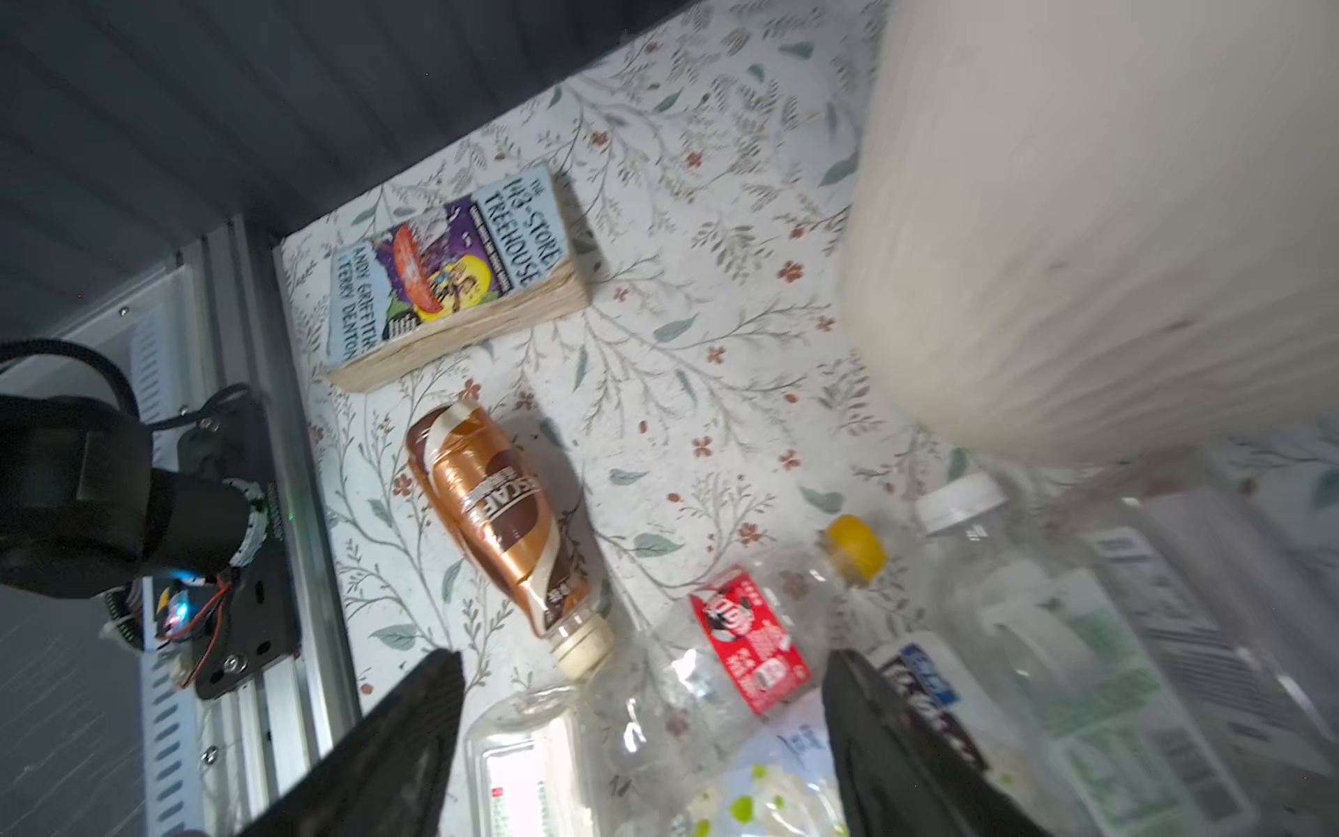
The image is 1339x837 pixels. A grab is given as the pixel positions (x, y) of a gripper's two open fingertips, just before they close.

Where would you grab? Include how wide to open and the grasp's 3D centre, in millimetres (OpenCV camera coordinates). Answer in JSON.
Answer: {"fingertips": [[812, 583], [874, 526]], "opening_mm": 45, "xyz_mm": [106, 73, 255]}

